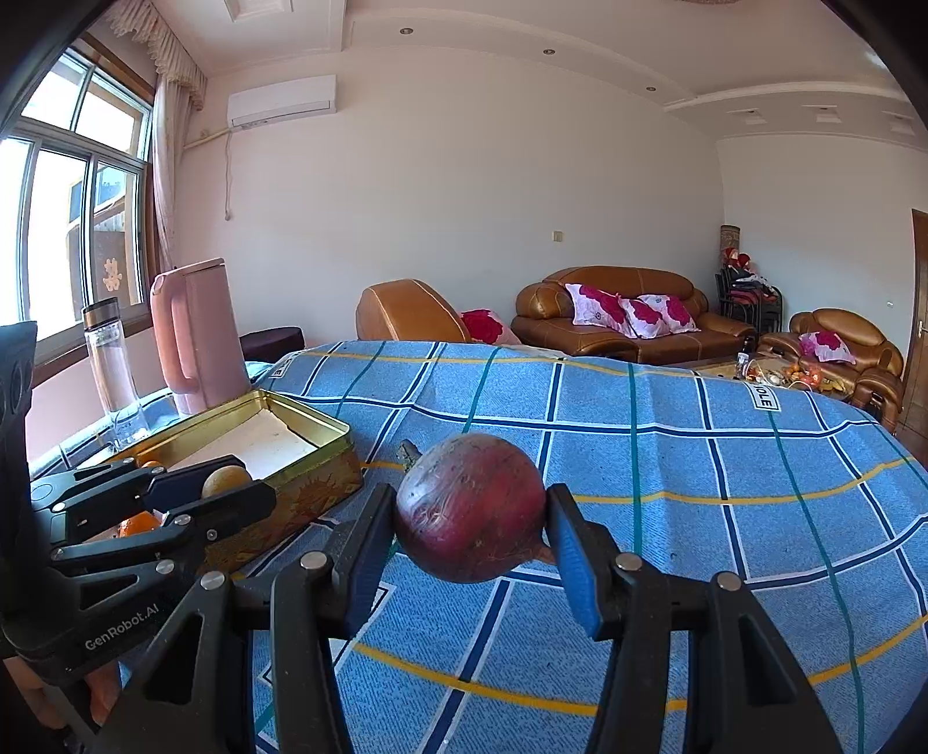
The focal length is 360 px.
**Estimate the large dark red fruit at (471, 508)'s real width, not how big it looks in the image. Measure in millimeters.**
47mm.

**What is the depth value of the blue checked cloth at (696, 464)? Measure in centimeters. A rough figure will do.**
25cm.

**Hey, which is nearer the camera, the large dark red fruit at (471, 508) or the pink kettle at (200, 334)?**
The large dark red fruit.

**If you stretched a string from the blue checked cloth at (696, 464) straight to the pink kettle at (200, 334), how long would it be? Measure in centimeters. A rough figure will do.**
60cm.

